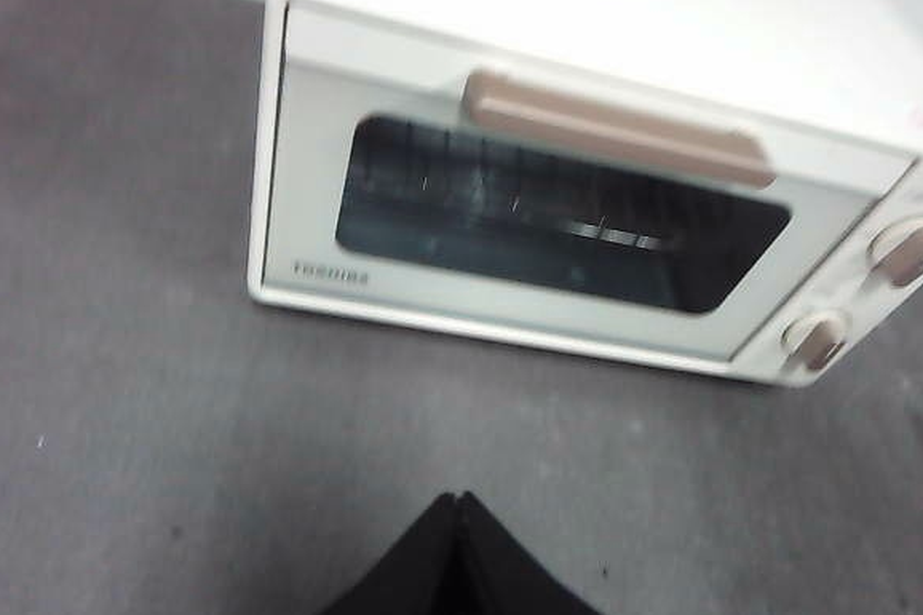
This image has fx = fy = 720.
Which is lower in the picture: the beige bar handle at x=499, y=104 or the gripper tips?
In the picture, the gripper tips appear lower than the beige bar handle at x=499, y=104.
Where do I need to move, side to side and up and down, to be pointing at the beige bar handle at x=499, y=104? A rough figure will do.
Correction is 1 inch right and 3 inches up.
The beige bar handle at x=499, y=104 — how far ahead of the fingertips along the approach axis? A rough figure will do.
It's 8 inches.
